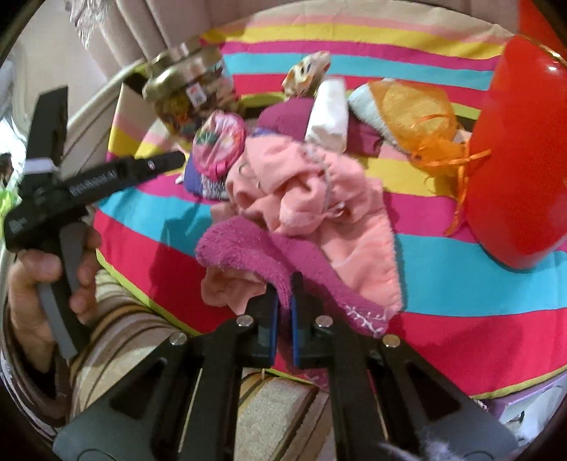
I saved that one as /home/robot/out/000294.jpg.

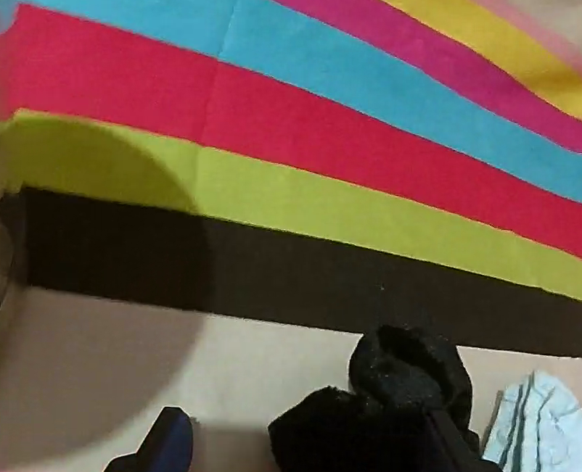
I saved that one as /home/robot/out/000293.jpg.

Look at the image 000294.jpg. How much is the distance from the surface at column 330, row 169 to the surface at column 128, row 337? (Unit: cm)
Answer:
21.8 cm
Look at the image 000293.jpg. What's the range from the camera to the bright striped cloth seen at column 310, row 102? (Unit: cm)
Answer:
Estimated at 25.0 cm.
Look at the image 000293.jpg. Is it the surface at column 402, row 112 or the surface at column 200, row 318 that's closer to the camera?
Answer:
I'd say the surface at column 200, row 318.
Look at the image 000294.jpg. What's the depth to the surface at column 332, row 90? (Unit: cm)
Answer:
Close to 21.3 cm.
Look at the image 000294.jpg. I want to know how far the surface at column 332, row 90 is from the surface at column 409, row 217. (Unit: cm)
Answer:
It comes to 16.3 cm.
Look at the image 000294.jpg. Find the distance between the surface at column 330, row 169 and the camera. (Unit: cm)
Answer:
14.0 cm.
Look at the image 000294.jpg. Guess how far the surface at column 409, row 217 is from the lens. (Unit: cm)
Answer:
17.0 cm.
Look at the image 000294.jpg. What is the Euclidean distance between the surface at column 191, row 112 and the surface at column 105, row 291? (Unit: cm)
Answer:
Estimated: 27.0 cm.
